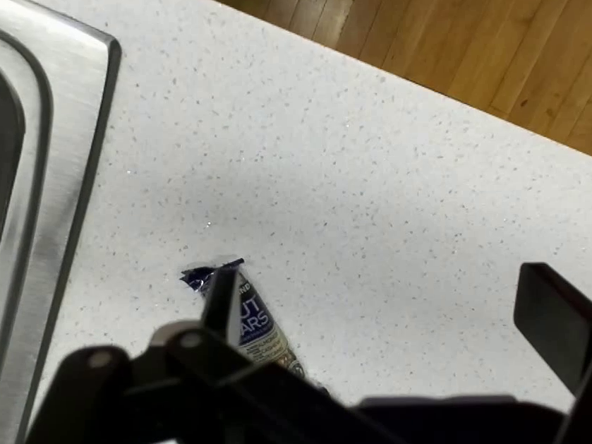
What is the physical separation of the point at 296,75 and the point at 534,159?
7.48 inches

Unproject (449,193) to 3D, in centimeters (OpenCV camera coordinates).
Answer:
(11.5, -2.2, 39.0)

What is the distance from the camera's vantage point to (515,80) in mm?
1252

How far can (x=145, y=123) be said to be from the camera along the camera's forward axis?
13.52 inches

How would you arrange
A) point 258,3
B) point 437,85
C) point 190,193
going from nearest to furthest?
point 190,193
point 258,3
point 437,85

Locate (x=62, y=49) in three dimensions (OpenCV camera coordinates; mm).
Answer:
(-146, -108, 318)

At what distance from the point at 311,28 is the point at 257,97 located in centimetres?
88.2

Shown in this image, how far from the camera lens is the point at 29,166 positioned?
34.3 centimetres

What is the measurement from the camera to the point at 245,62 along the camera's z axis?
33.8cm

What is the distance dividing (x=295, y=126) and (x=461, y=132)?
12.1 cm

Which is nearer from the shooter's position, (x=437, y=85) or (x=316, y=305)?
(x=316, y=305)

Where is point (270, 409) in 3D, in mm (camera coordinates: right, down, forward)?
(-4, 31, 85)

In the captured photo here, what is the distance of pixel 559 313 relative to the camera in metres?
0.14

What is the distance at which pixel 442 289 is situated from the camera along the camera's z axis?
418mm

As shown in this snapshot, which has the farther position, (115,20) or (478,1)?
(478,1)

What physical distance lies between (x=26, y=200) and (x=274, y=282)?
0.609 ft

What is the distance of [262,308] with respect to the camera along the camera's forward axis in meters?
0.39

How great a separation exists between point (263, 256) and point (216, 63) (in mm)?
142

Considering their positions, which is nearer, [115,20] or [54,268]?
[115,20]

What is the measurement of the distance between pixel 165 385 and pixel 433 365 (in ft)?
1.24

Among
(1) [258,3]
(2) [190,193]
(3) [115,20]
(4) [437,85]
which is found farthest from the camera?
(4) [437,85]

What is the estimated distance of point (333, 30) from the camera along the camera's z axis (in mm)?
1163

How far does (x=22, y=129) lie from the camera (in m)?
0.34
